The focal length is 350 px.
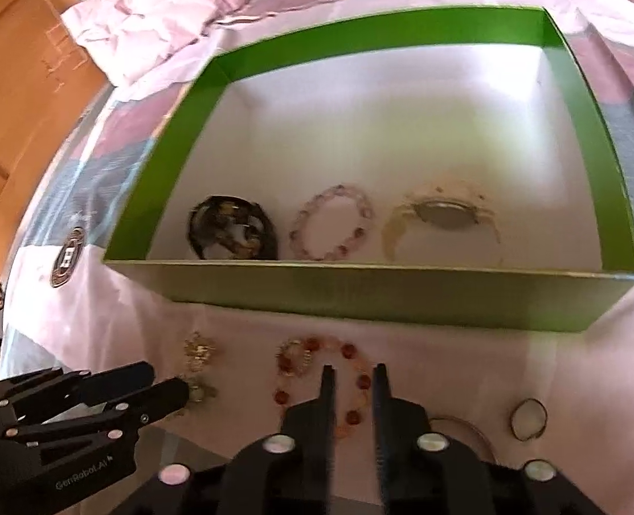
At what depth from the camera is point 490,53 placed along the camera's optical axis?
20.8cm

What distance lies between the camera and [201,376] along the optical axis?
21.4cm

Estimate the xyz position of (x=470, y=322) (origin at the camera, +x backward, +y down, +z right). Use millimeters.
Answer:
(-154, 30, 73)

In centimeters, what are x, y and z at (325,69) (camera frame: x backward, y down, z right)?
(-26.6, -15.9, 0.3)

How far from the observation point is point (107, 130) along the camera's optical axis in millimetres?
499

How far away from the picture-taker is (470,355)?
0.157 meters

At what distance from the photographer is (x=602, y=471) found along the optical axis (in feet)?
0.335

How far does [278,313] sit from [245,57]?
0.722ft

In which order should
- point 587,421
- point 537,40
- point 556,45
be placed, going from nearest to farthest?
point 587,421
point 556,45
point 537,40

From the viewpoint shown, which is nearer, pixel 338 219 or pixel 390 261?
pixel 390 261

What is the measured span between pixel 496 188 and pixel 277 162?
166 mm

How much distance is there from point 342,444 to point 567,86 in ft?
0.785

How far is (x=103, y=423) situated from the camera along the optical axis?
120mm

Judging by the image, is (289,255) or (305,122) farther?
(305,122)

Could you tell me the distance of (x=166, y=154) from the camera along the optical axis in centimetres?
24.1

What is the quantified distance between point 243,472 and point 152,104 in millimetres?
543

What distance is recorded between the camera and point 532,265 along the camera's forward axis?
6.40 inches

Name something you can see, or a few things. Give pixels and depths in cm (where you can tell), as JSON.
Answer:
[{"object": "box", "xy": [363, 294], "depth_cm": 14.8}, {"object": "red bead bracelet", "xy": [364, 382]}, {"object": "pink bead bracelet", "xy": [331, 230]}, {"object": "silver ring", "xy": [292, 360]}, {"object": "dark bracelet", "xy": [231, 228]}, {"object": "small ring", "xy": [530, 417]}]
